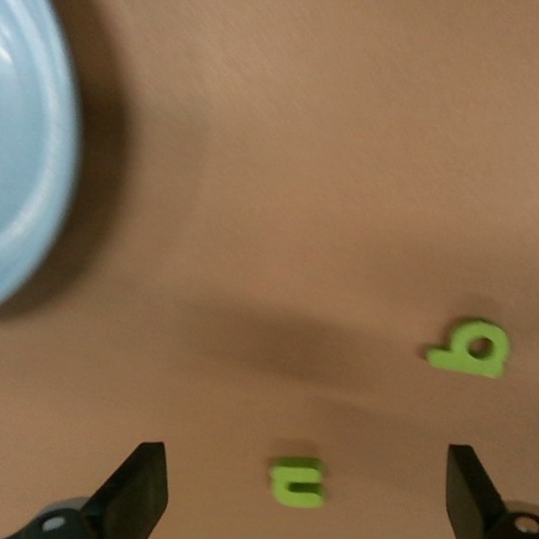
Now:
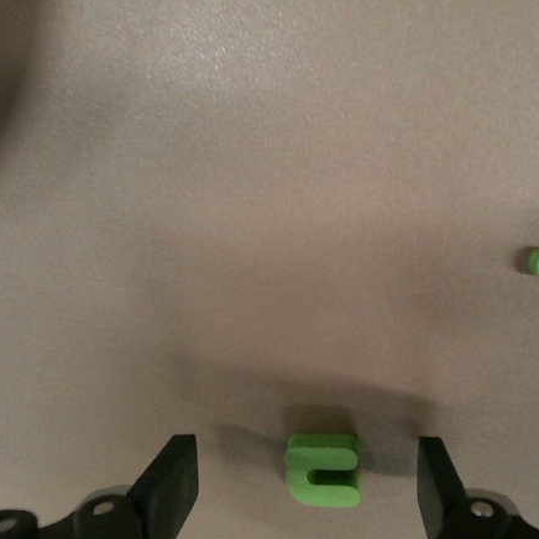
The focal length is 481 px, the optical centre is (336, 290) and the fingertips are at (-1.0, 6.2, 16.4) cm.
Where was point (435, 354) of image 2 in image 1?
[369, 409]
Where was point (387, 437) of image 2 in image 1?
[339, 461]
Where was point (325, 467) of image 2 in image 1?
[299, 481]
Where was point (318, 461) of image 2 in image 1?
[293, 477]
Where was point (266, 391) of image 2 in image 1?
[258, 429]
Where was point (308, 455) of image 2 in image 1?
[286, 473]
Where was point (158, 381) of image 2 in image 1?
[181, 421]
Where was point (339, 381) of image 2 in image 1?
[307, 424]
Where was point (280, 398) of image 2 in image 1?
[268, 434]
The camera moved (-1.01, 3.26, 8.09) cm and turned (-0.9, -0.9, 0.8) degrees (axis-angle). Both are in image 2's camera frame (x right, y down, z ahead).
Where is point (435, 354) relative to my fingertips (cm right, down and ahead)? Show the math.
In image 1: (369, 409)
Lens distortion: small
Without the rotation = (369, 409) rotated by (0.9, 0.9, -0.8) degrees = (378, 401)
Parallax in x = 378 - 435 = -57 px
Pixels from centre = 378 - 336 = 42 px
Depth = (focal length × move right - pixels from centre × move ahead) / parallax = (481 × (-1.01) - 42 × 8.09) / (-57) = (-485.81 - 339.78) / (-57) = -825.59 / (-57) = 14.5 cm
Right of the camera = (x - centre x) × depth / focal length = (435 - 336) × 14.5 / 481 = 3.0 cm
Down from the camera = (y - centre y) × depth / focal length = (354 - 290) × 14.5 / 481 = 1.9 cm
From the fingertips = (right, down, depth) - fingertips = (3.0, 1.9, 14.5) - (-1.0, 6.2, 16.4) = (4.0, -4.3, -1.9) cm
Between the fingers? no
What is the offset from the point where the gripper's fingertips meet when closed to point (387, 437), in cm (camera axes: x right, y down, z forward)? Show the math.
In image 1: (339, 461)
Lens distortion: small
Without the rotation = (339, 461) rotated by (0.9, 0.9, -0.8) degrees = (349, 452)
Parallax in x = 349 - 387 = -38 px
Pixels from centre = 349 - 336 = 13 px
Depth = (focal length × move right - pixels from centre × move ahead) / parallax = (481 × (-1.01) - 13 × 8.09) / (-38) = (-485.81 - 105.17) / (-38) = -590.98 / (-38) = 15.6 cm
Right of the camera = (x - centre x) × depth / focal length = (387 - 336) × 15.6 / 481 = 1.7 cm
Down from the camera = (y - centre y) × depth / focal length = (437 - 290) × 15.6 / 481 = 4.8 cm
From the fingertips = (right, down, depth) - fingertips = (1.7, 4.8, 15.6) - (-1.0, 6.2, 16.4) = (2.7, -1.4, -0.8) cm
Between the fingers? maybe
